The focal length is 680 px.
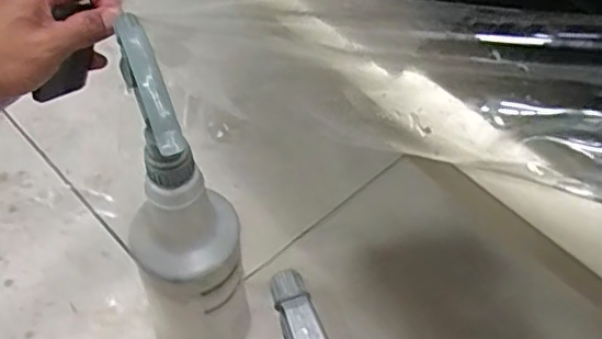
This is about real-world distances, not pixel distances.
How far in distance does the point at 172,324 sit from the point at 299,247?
0.604ft

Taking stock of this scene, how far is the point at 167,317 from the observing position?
0.538 metres

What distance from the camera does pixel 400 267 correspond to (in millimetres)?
677

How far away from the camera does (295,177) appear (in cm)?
75.9

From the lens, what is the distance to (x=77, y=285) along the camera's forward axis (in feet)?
2.185

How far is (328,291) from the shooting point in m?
0.649

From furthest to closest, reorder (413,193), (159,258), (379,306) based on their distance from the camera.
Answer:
(413,193) → (379,306) → (159,258)

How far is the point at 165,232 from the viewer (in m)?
0.493

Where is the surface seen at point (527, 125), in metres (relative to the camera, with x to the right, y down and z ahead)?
(0.093, -0.018, 0.285)

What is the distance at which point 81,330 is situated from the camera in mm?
634

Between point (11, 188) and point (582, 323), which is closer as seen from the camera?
point (582, 323)

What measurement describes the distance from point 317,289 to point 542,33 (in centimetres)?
42.7

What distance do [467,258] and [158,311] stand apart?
1.046 feet

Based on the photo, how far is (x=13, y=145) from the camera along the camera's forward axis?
2.603ft

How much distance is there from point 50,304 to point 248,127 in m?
0.293

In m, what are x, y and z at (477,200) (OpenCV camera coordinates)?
(0.181, 0.031, 0.716)

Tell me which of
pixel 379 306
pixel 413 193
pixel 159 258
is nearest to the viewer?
pixel 159 258

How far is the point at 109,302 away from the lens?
652 mm

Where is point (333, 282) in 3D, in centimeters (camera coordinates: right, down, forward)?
(3.1, 10.8, 65.9)

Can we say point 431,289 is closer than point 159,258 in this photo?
No

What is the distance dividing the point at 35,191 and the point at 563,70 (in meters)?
0.615

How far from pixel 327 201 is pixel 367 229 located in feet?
0.177

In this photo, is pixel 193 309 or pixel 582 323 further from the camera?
pixel 582 323
